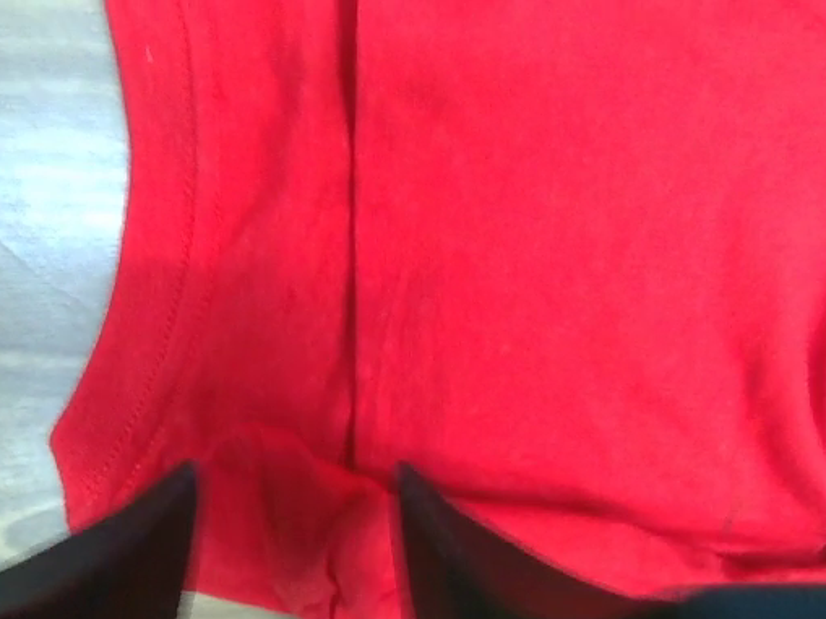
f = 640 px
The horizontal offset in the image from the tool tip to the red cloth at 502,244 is 56mm to the right.
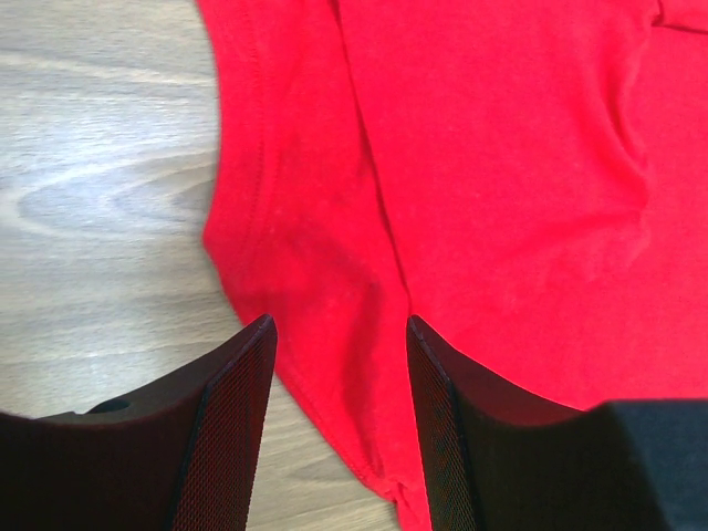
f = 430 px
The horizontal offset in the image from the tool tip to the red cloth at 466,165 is 61mm to the right.
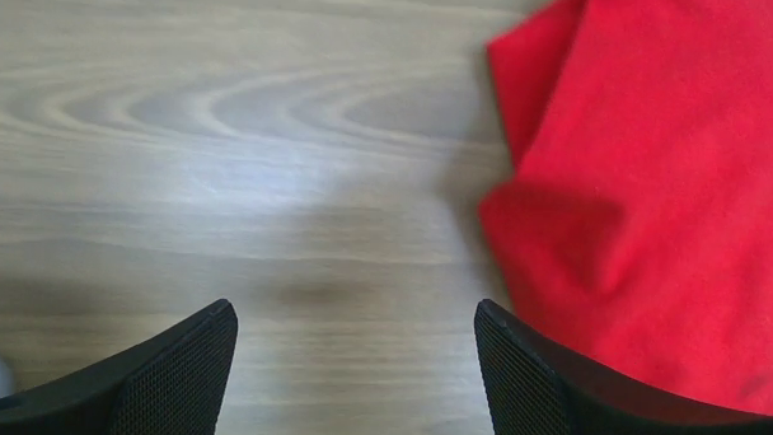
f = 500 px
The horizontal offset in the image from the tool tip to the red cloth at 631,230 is 108mm to the right.
